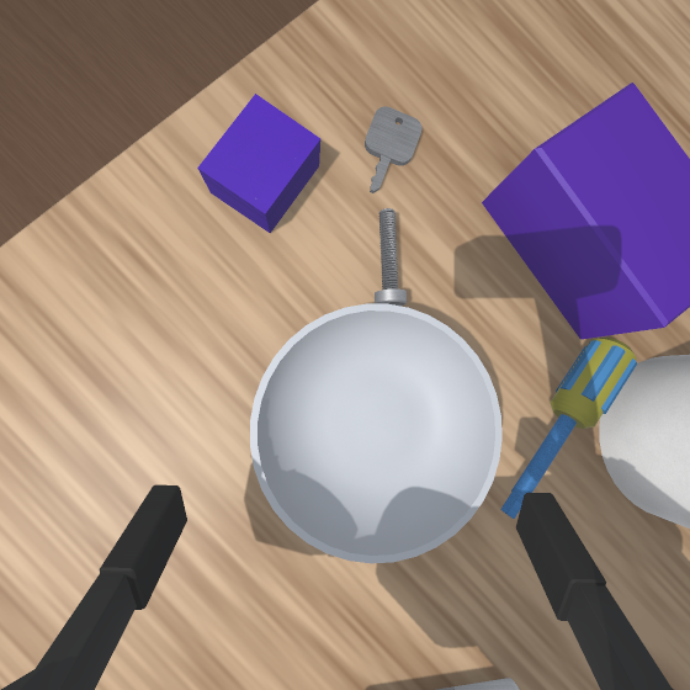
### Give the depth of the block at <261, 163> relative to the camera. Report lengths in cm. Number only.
16.8

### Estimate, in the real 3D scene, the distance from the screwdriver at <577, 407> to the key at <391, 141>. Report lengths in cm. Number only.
15.6

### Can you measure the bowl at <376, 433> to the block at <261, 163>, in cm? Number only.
13.2

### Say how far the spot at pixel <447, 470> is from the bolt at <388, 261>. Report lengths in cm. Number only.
10.0

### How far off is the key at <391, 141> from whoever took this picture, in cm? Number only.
19.5

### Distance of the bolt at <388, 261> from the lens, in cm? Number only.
18.1

